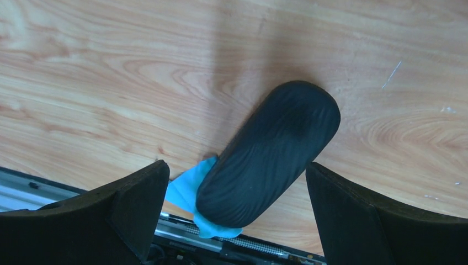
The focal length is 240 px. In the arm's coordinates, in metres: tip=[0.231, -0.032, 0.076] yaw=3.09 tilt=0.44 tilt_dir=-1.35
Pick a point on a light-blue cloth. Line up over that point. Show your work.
Light-blue cloth: at (181, 192)
Where the gripper would land: (244, 136)
Error right in the image ≈ -0.068 m
Error up in the image ≈ -0.084 m
Image right, in the arm's axes = (cos(yaw), sin(yaw)) = (cos(3.09), sin(3.09)) = (-0.999, 0.052)
Image up, in the arm's axes = (-sin(yaw), cos(yaw)) = (-0.052, -0.999)
Move = error right × image right + error up × image up = -0.068 × (-0.999, 0.052) + (-0.084) × (-0.052, -0.999) = (0.072, 0.080) m
Goal = tip + move = (0.231, -0.032) + (0.072, 0.080) = (0.303, 0.048) m
Length of the move = √(0.072² + 0.080²) = 0.108 m
Lined up already (within 0.02 m)? 0.108 ≥ 0.02, so no
